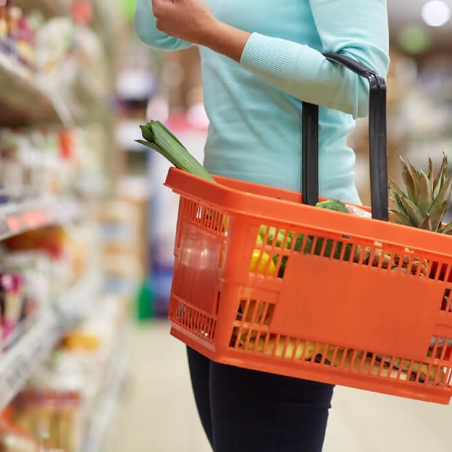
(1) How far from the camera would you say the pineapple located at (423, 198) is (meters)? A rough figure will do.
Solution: 1.8
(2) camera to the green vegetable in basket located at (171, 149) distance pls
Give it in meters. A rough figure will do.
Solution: 1.9
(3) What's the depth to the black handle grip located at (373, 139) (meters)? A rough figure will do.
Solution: 1.8
